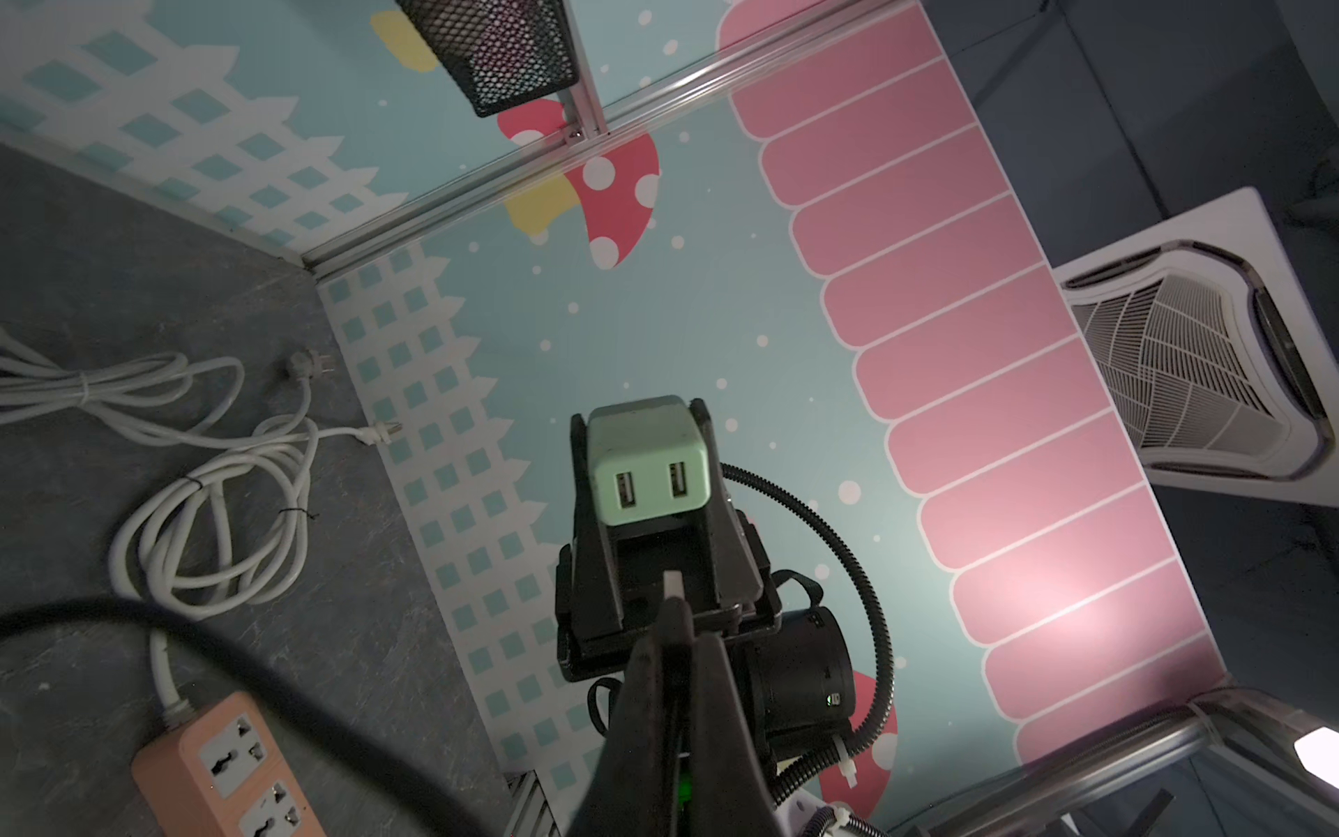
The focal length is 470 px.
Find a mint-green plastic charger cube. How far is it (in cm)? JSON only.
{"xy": [644, 437], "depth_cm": 16.6}
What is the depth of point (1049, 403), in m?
0.63
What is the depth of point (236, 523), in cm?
39.3
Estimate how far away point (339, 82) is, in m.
0.47
